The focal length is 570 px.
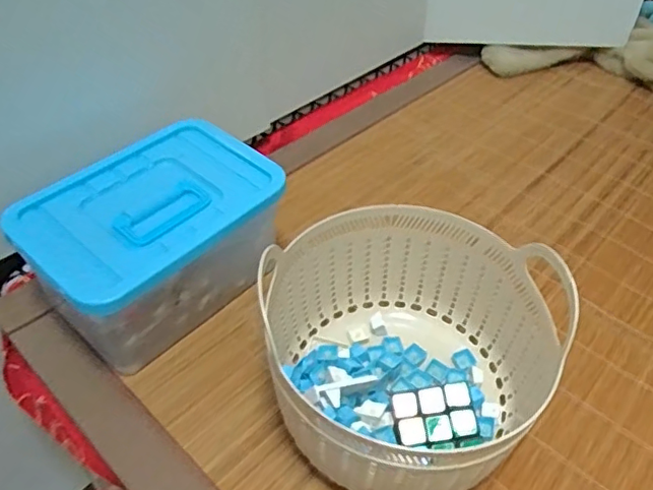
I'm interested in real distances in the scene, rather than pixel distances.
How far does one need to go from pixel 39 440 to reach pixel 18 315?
0.784 feet

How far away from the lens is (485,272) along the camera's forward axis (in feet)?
1.720

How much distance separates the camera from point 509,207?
727 mm

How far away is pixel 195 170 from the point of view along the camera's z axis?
575mm

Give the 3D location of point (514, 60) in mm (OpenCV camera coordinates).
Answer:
(330, -324, 970)

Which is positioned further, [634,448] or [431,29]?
[431,29]

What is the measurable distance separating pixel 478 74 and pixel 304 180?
42.7cm

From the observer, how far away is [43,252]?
504mm

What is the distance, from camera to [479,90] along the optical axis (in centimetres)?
91.9

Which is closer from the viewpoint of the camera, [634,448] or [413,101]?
[634,448]

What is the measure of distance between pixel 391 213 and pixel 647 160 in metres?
0.497

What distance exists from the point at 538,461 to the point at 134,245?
39.5 cm

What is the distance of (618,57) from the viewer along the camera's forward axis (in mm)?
986

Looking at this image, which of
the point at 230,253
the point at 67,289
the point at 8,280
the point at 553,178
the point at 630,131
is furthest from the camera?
the point at 630,131

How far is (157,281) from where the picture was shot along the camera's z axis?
499 mm

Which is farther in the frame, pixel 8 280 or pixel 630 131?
pixel 630 131

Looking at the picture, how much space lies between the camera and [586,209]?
2.376 feet

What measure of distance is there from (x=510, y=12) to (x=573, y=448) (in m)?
0.777

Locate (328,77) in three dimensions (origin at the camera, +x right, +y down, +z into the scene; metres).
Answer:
(0.004, -0.255, 0.860)

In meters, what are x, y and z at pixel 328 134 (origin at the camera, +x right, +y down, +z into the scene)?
(0.004, -0.162, 0.830)

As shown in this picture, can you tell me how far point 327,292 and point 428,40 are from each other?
0.615m

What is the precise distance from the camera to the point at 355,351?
554 mm

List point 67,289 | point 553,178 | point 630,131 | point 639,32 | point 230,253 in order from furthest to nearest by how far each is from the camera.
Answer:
point 639,32
point 630,131
point 553,178
point 230,253
point 67,289
